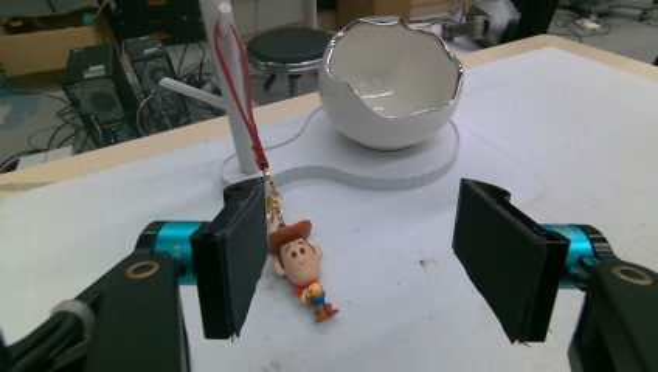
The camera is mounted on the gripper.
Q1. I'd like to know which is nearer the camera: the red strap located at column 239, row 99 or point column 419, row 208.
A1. The red strap located at column 239, row 99.

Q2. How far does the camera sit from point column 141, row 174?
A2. 33.9 centimetres.

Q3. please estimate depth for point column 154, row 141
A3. 41.5 centimetres.

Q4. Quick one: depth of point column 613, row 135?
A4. 37.6 centimetres.

